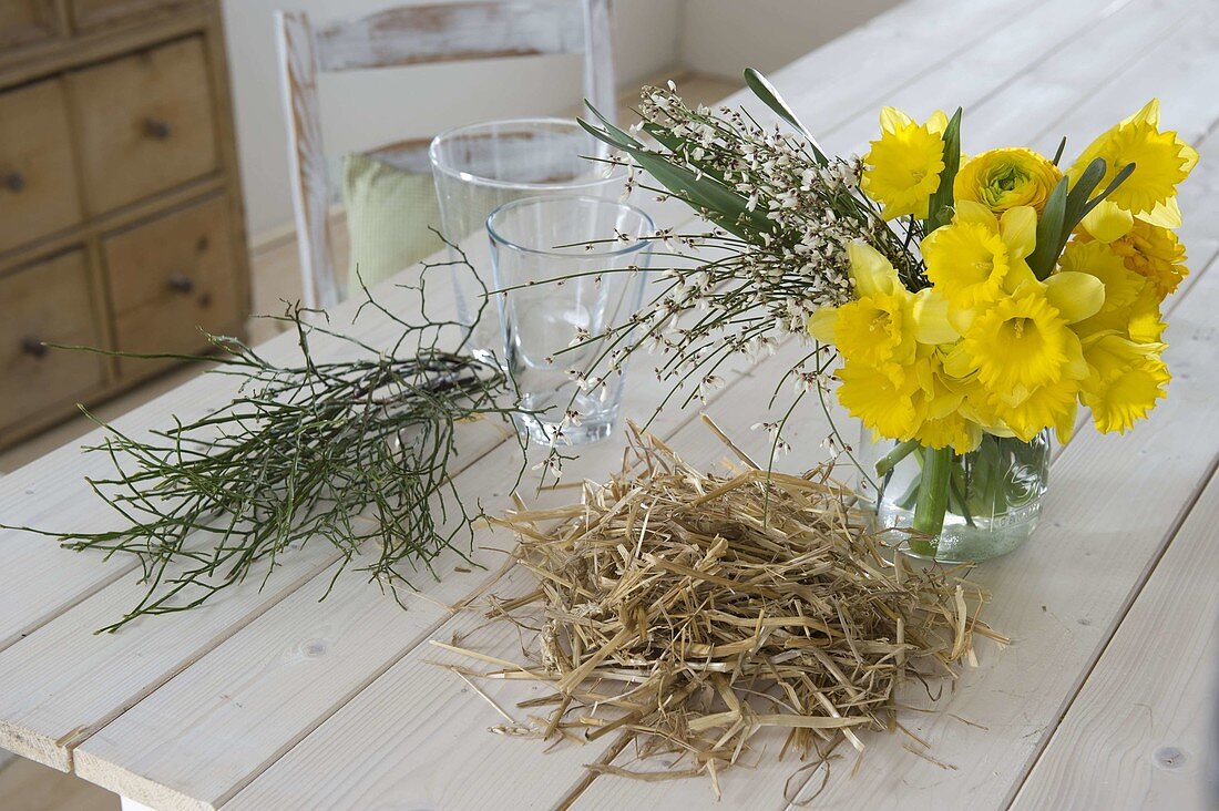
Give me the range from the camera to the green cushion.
2.14 m

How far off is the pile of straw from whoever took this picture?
1.17 m

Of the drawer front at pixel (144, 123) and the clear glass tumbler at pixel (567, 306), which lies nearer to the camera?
the clear glass tumbler

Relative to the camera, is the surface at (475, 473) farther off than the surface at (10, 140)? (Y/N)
N

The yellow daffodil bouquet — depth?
1.14 m

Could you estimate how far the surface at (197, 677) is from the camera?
1.18 m

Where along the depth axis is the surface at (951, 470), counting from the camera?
1.23 m

